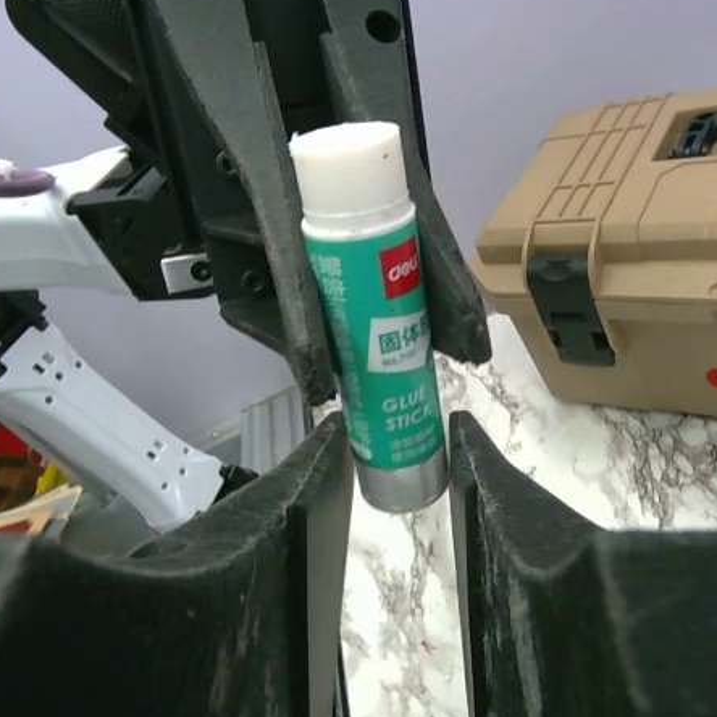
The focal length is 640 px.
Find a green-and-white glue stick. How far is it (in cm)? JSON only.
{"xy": [349, 167], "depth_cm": 9.4}
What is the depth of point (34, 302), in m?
0.446
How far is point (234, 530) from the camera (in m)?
0.079
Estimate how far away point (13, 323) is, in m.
0.437
